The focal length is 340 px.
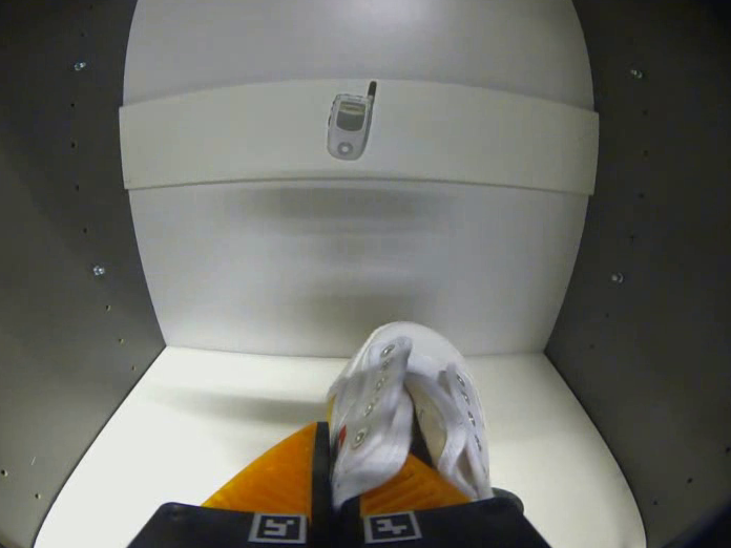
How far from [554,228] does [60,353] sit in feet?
1.13

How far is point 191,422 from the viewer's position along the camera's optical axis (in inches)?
7.37

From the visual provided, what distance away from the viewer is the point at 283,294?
0.819 feet

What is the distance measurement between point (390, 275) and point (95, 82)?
0.27 meters

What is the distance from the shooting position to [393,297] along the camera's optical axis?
0.25 metres

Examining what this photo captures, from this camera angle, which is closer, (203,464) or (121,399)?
(203,464)

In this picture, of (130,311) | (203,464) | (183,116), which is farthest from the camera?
(130,311)

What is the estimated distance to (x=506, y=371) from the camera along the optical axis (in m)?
0.26

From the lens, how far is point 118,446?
150 mm

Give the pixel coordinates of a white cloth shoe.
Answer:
(408, 403)

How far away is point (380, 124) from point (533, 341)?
23.8 centimetres

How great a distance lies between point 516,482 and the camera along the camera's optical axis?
151 millimetres

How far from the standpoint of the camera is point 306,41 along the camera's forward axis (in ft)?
0.56

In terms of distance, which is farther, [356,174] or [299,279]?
[299,279]

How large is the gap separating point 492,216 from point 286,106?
161 mm

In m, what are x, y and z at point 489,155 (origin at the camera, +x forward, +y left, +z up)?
(0.207, -0.084, 0.090)

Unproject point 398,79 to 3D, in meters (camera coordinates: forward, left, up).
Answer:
(0.186, -0.024, 0.142)

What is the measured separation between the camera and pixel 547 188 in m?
0.22
